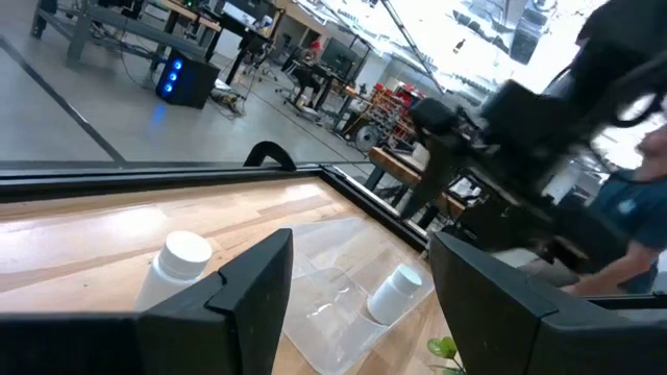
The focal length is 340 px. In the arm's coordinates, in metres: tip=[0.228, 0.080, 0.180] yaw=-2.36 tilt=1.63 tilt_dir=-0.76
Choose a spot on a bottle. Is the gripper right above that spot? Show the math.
Bottle: at (179, 264)
Where the gripper would land: below the image
Error right in the image ≈ -0.073 m
Error up in the image ≈ 0.123 m
Image right, in the arm's axes = (cos(yaw), sin(yaw)) = (cos(-2.36), sin(-2.36)) = (-0.710, -0.704)
Image up, in the arm's axes = (-sin(yaw), cos(yaw)) = (0.704, -0.710)
Move = error right × image right + error up × image up = -0.073 × (-0.710, -0.704) + 0.123 × (0.704, -0.710) = (0.138, -0.036) m
Goal = tip + move = (0.228, 0.080) + (0.138, -0.036) = (0.366, 0.044) m
Length of the move = √(0.138² + (-0.036)²) = 0.143 m
Lined up (within 0.02 m)? 0.143 ≥ 0.02, so no
